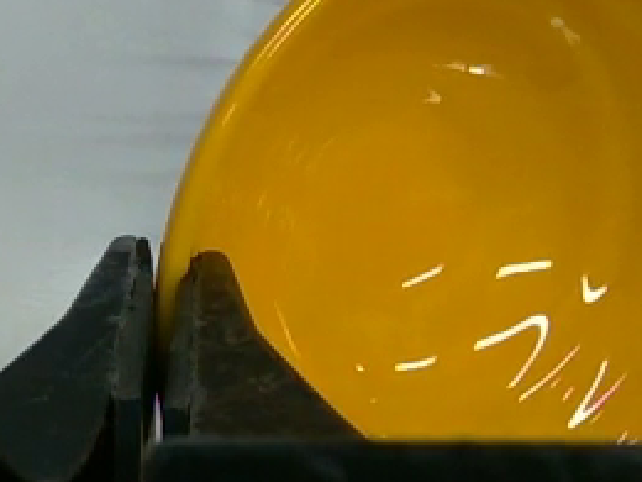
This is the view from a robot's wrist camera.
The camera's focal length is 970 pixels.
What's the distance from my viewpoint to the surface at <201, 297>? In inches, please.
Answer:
~4.6 in.
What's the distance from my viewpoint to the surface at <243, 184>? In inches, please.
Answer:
~6.2 in.
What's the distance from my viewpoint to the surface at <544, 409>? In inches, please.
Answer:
~7.9 in.
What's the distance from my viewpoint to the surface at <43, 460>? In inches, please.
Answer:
~2.7 in.
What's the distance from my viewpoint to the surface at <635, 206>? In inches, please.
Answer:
~7.8 in.
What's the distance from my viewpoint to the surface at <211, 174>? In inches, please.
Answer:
~5.1 in.
